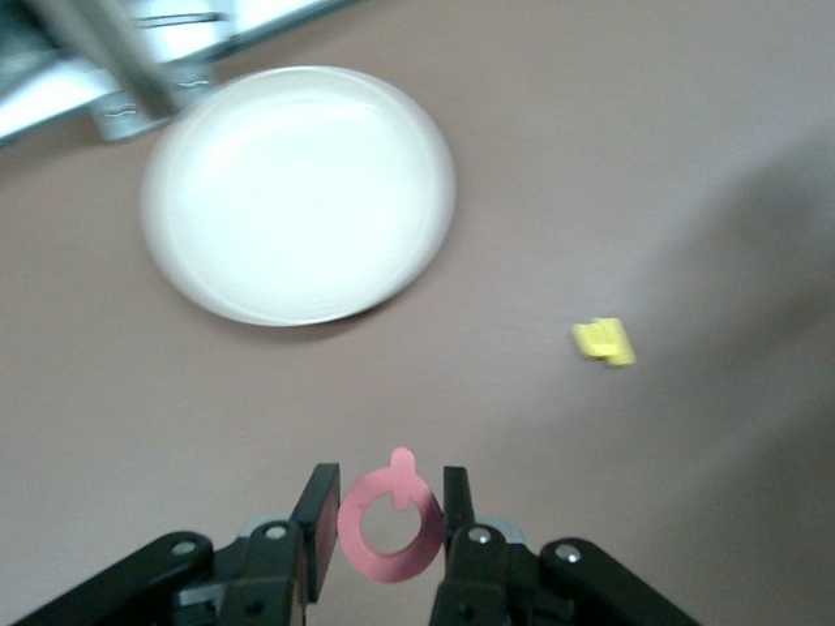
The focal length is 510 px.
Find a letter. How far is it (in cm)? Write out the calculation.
Position in the image: (351, 528)
Edges: (364, 476), (415, 575)
Size in pixels = √((415 - 364)² + (575 - 476)²) = 111 px
True size ≈ 3.2 cm
Distance from the camera = focal length × true size / size in pixels = 510 × 3.2 / 111 = 14.7 cm
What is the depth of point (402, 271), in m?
0.338
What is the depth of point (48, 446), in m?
0.317
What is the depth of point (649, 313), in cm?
35.1
